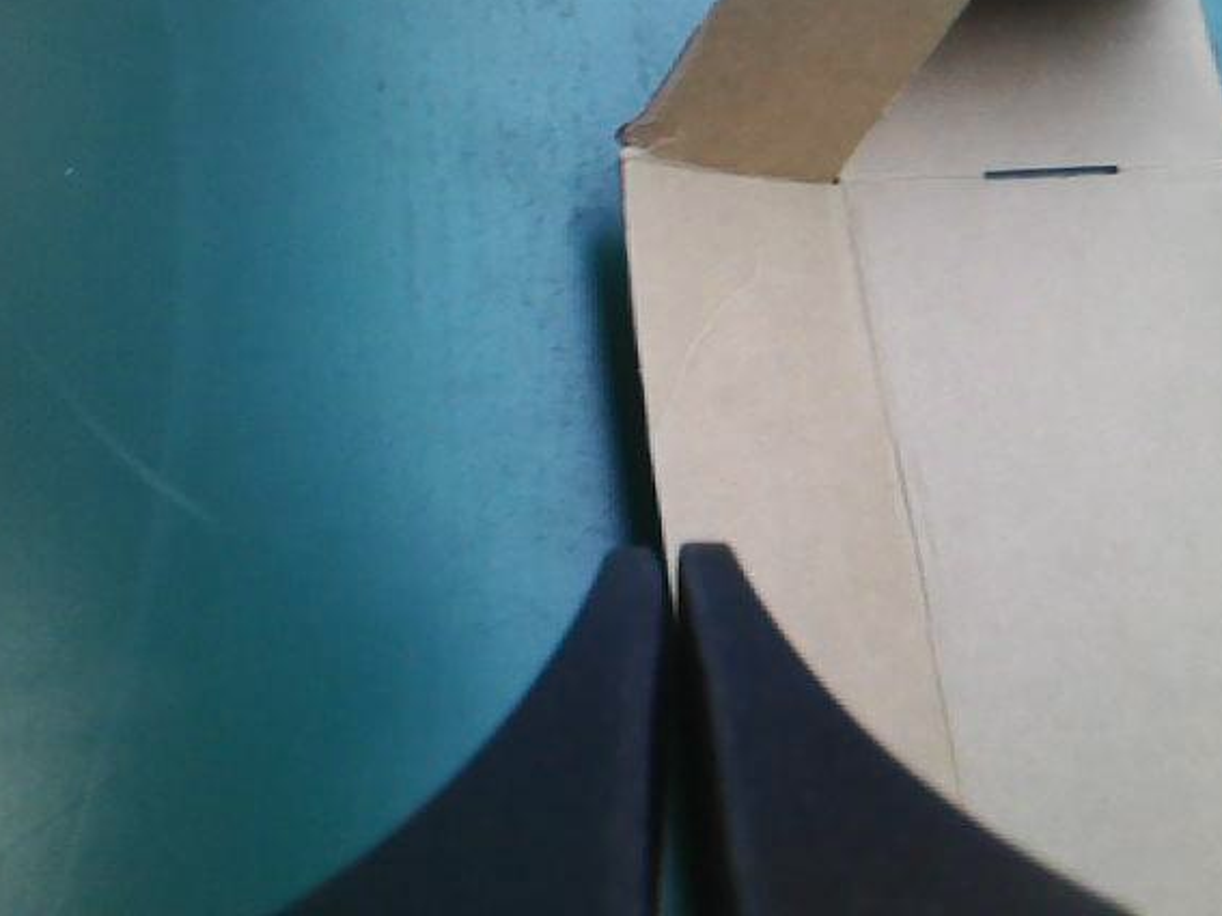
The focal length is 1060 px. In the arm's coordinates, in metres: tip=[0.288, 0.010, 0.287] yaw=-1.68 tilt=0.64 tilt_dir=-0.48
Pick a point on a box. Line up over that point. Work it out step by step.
Box: at (1001, 354)
Where the gripper would land: (477, 612)
Offset right in the picture ~ 0.193 m
Offset up in the picture ~ 0.089 m
Picture right, in the arm's axes = (cos(yaw), sin(yaw)) = (cos(-1.68), sin(-1.68)) = (-0.109, -0.994)
Picture up, in the arm's axes = (-sin(yaw), cos(yaw)) = (0.994, -0.109)
Move = offset right * picture right + offset up * picture up = 0.193 * (-0.109, -0.994) + 0.089 * (0.994, -0.109) = (0.067, -0.202) m
Goal = tip + move = (0.288, 0.010) + (0.067, -0.202) = (0.355, -0.192) m
Length of the move = sqrt(0.067**2 + (-0.202)**2) = 0.213 m
Lined up before moving (within 0.02 m)? 0.213 >= 0.02, so no
